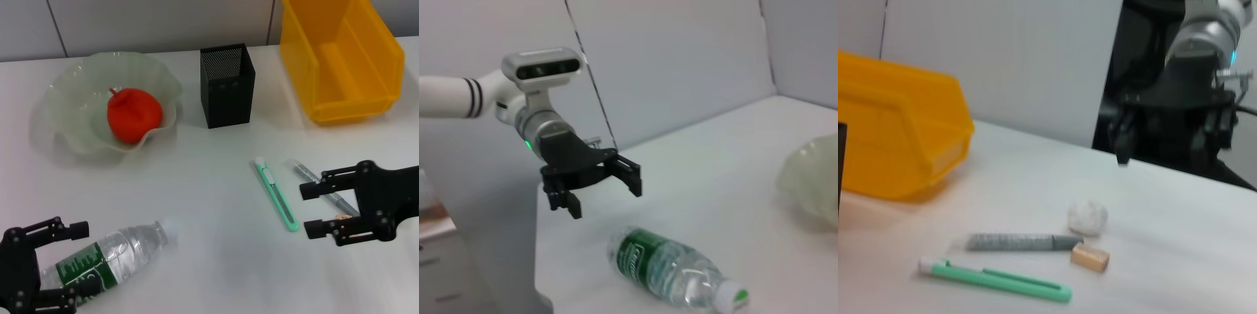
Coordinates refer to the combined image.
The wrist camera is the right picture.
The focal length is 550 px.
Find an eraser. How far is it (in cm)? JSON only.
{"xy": [1088, 257], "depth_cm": 50.7}
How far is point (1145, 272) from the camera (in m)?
0.523
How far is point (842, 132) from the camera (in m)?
0.445
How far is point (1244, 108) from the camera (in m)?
1.824
